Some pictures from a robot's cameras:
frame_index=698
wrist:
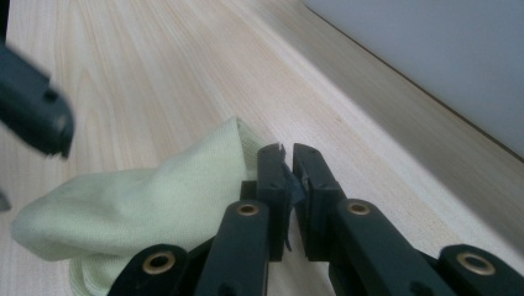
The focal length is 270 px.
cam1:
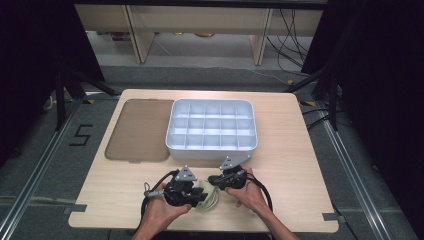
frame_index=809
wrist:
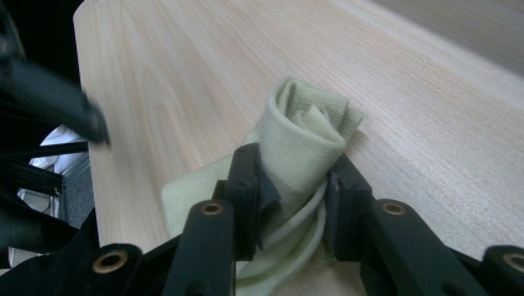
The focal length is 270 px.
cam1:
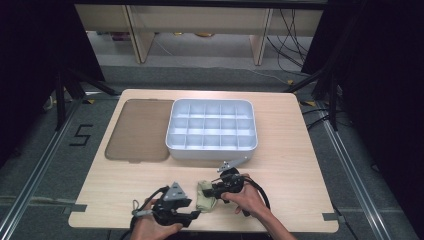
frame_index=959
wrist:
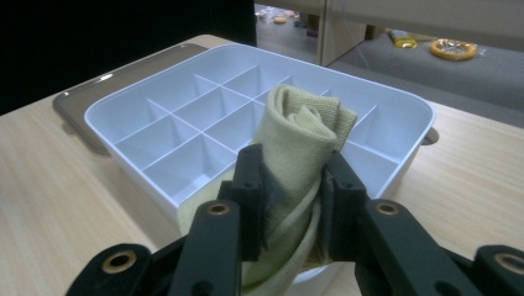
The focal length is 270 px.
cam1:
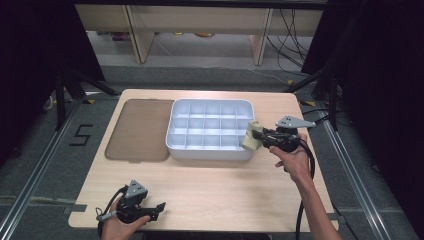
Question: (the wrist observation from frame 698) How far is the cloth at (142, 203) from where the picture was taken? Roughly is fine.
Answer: about 108 mm

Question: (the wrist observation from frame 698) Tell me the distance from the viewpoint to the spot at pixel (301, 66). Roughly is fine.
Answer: about 167 mm

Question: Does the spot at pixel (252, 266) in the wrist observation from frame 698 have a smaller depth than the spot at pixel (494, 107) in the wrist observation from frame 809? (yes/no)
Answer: yes

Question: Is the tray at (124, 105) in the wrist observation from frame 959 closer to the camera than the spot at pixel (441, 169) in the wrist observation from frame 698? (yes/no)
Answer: no

